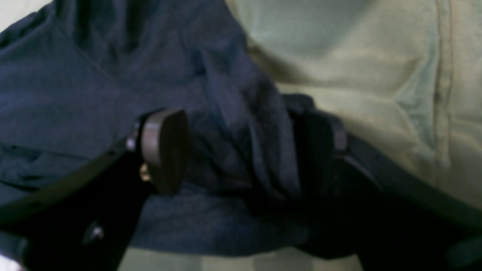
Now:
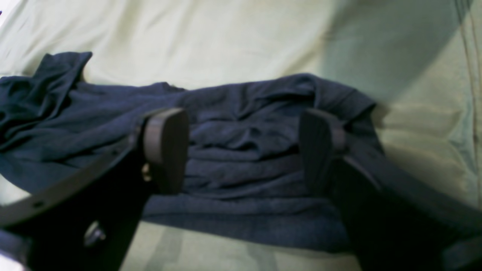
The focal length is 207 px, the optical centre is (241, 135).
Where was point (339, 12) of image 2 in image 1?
out of view
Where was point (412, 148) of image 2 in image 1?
[351, 113]
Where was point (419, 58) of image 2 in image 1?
out of view
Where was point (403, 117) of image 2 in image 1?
[343, 71]
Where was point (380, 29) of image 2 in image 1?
out of view
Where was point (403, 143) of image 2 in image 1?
[340, 107]
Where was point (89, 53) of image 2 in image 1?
out of view
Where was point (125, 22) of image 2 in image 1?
out of view
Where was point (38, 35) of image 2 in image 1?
out of view
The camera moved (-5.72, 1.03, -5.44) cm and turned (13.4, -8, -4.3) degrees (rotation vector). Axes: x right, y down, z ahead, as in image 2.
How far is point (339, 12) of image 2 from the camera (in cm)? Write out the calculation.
Same point in image 1: out of view, so can't triangulate
Depth ≈ 21.2 cm
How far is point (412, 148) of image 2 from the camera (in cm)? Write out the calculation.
Same point in image 1: (351, 113)
Lens distortion: small
Corrected for the turn = (351, 113) rotated by (-13.4, 8, 4.3) degrees = (392, 172)
Disparity in y = 172 - 148 = 24 px
Pixels from centre = 172 - 135 = 37 px
Depth = (focal length × move down - pixels from centre × move ahead) / disparity = (207 × 1.03 - 37 × (-5.44)) / 24 = (213.21 - (-201.28)) / 24 = 414.49 / 24 = 17.3 cm
